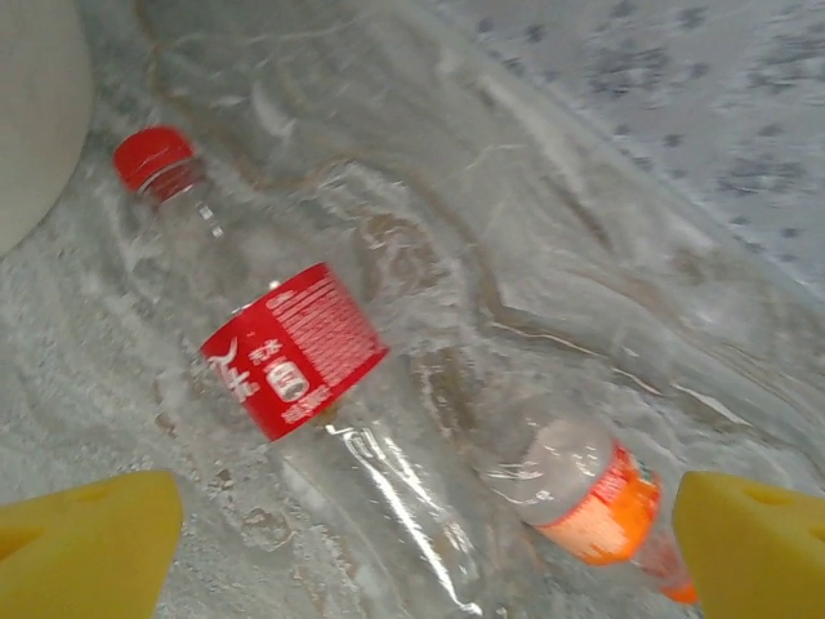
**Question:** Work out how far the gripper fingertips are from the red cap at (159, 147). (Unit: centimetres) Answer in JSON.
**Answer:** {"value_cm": 17.2}

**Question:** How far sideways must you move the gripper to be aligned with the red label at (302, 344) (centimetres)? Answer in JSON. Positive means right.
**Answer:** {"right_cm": -4.4}

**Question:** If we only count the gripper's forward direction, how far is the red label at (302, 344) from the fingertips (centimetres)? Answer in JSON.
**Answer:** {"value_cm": 8.8}

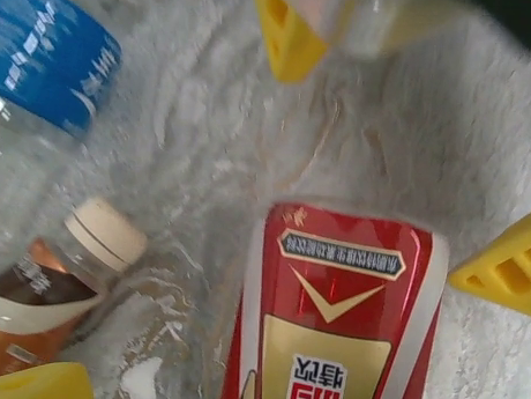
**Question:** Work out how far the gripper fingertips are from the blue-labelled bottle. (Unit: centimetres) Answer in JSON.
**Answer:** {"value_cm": 16.4}

